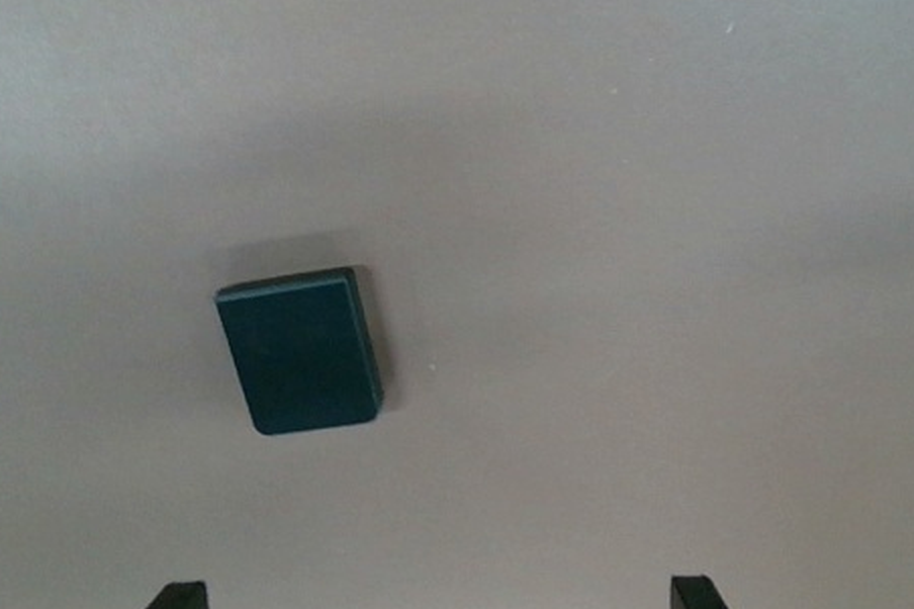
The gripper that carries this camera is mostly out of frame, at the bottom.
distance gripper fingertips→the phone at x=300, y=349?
259 millimetres.
